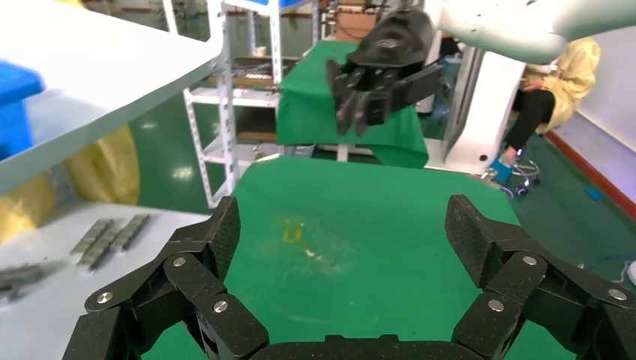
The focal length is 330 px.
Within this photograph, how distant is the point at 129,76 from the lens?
1.490 ft

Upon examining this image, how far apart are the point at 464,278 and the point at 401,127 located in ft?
2.889

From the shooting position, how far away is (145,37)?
0.524 m

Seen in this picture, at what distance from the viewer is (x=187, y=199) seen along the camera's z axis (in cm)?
188.9

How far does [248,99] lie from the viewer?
4.536 feet

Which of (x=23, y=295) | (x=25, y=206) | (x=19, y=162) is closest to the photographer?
(x=19, y=162)

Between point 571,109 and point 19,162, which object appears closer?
point 19,162

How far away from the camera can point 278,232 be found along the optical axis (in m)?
0.588

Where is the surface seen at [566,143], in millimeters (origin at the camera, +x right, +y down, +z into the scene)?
(2062, -337, 2689)

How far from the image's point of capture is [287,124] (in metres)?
1.349

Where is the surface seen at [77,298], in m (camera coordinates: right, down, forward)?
(-0.424, 0.201, 0.569)

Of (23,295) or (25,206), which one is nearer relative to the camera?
(23,295)

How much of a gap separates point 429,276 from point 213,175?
176.6 cm

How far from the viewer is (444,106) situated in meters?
3.284

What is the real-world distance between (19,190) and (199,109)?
2.430 meters

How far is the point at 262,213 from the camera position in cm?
63.0

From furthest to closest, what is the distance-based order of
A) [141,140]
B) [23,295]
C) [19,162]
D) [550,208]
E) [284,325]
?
[141,140]
[550,208]
[23,295]
[284,325]
[19,162]

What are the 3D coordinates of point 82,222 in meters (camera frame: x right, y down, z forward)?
(-0.534, 0.087, 0.733)

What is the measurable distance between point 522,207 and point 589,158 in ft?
3.023

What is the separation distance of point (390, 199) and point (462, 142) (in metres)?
1.334

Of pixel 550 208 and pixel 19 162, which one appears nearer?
pixel 19 162

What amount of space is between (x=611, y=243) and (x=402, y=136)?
1502 mm

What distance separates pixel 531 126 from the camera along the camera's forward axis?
1.744 metres
